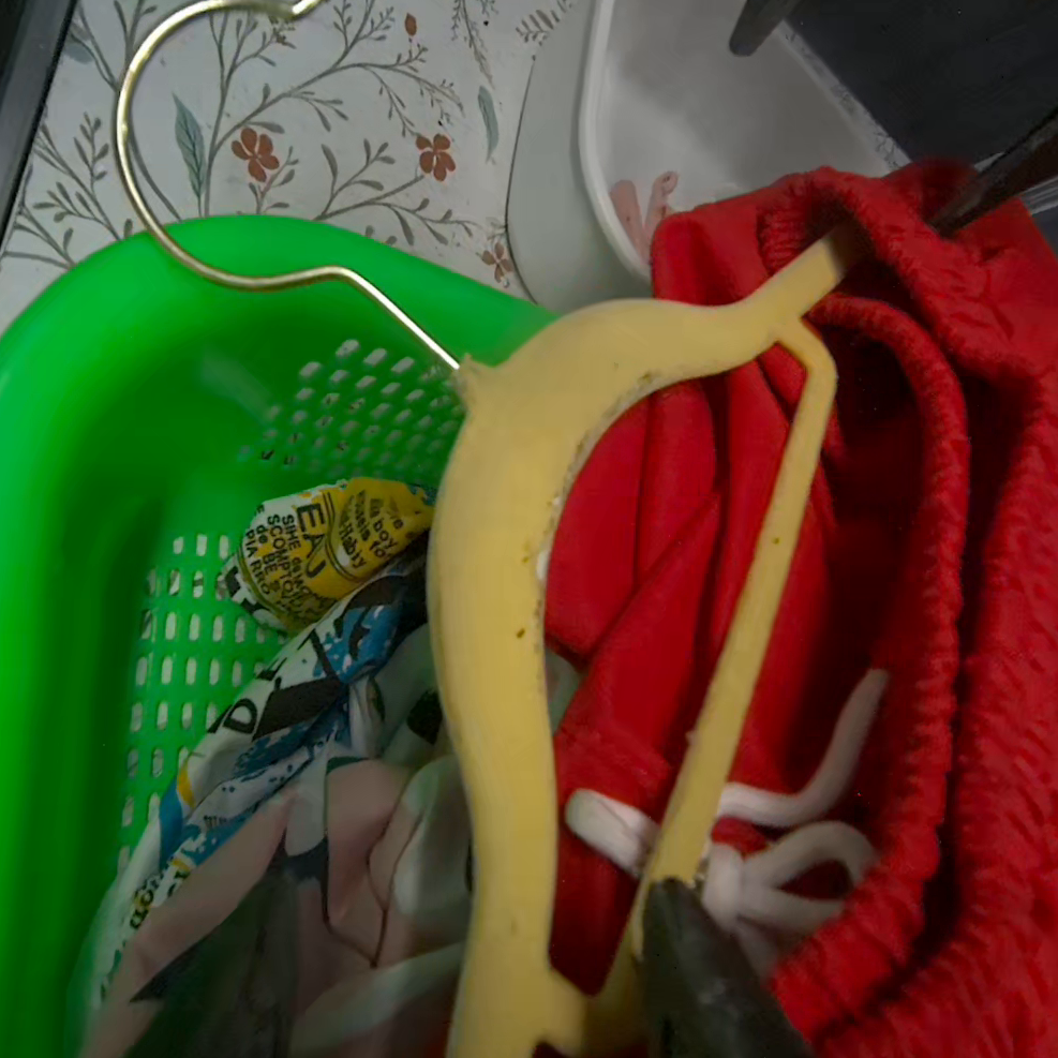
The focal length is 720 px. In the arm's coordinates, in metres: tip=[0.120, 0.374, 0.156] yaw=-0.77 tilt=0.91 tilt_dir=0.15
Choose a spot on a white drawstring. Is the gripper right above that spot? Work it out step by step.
White drawstring: at (798, 824)
Spot straight below the gripper: (217, 805)
Offset right in the image ≈ 0.050 m
Offset up in the image ≈ 0.009 m, after correcting for the viewing angle (in raw pixels, the point is below the landing spot)
Image right, in the arm's axes = (cos(yaw), sin(yaw)) = (cos(-0.77), sin(-0.77)) = (0.718, -0.696)
Image up, in the arm's axes = (-sin(yaw), cos(yaw)) = (0.696, 0.718)
Move = offset right · image right + offset up · image up = 0.050 · (0.718, -0.696) + 0.009 · (0.696, 0.718) = (0.042, -0.028) m
Goal = tip + move = (0.120, 0.374) + (0.042, -0.028) = (0.162, 0.346) m
Distance to move = √(0.042² + (-0.028)²) = 0.050 m
Lined up (within 0.02 m)? 0.050 ≥ 0.02, so no
